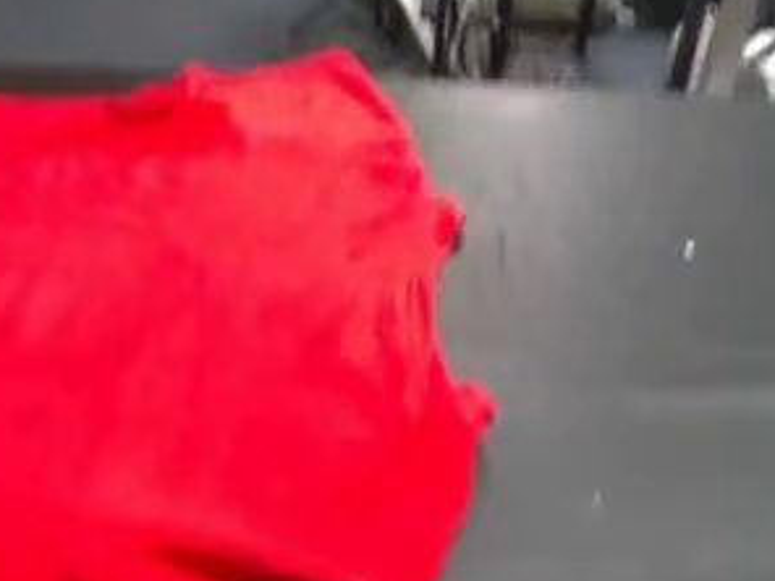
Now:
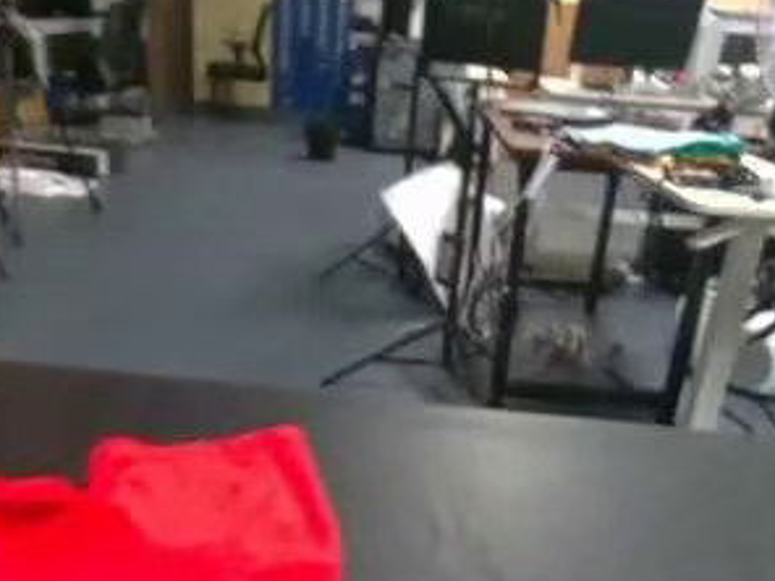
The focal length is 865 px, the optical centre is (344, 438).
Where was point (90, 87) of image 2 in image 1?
out of view
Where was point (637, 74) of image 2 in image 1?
out of view
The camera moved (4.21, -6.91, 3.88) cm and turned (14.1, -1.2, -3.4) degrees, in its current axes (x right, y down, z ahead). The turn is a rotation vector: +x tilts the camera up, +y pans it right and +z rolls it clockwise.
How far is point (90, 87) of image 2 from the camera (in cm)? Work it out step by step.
Same point in image 1: out of view, so can't triangulate
Depth by eye ≈ 582.5 cm
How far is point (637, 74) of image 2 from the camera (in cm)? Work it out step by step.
Same point in image 1: out of view, so can't triangulate
Depth by eye ≈ 360.0 cm
